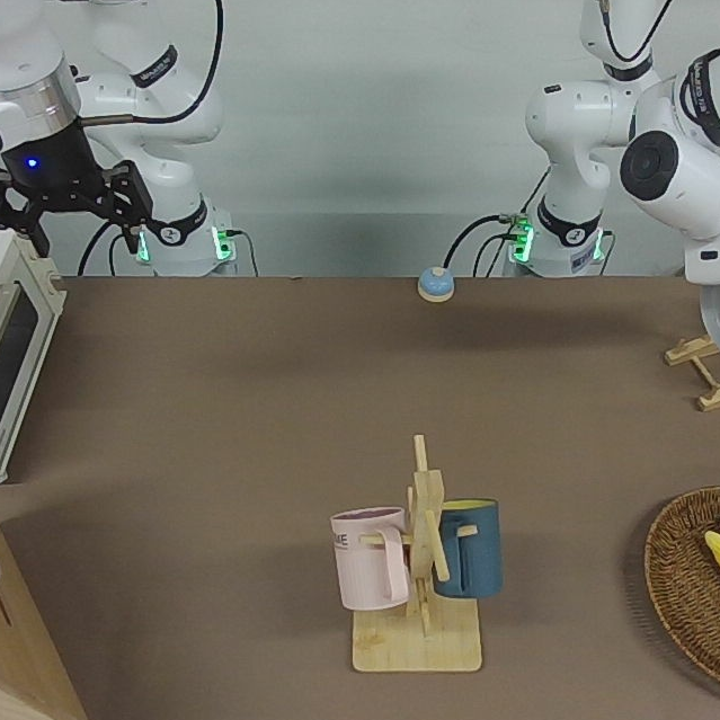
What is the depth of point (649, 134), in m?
0.735
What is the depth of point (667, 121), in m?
0.744
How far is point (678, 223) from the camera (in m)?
0.776
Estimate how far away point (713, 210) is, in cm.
75.9
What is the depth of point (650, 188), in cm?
73.6
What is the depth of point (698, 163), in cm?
72.2
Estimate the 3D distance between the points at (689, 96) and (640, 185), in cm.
10.9
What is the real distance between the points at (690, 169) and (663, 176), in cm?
2.7
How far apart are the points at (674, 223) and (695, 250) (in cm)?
7.9
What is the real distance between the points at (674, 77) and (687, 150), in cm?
11.1
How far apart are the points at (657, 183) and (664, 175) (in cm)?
1.0
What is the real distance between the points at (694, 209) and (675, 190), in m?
0.041
